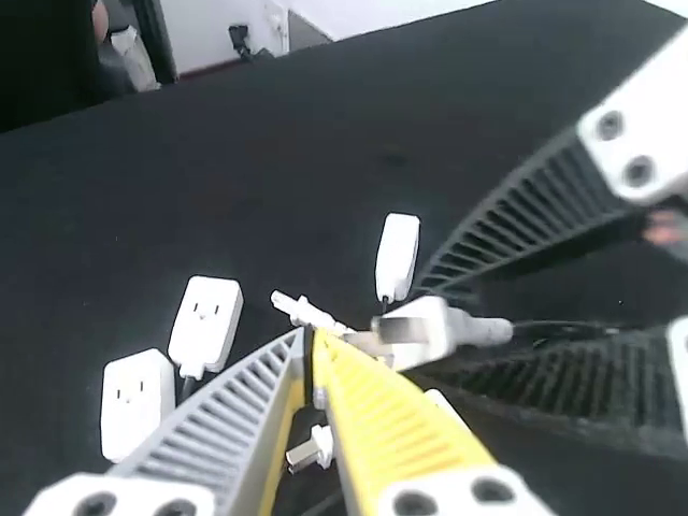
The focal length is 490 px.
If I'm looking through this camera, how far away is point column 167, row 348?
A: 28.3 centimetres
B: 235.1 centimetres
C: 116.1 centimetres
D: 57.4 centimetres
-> A
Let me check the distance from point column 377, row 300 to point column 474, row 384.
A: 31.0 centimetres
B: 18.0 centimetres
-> B
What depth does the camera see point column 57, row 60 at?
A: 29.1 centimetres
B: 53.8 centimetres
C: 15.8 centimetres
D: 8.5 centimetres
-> B
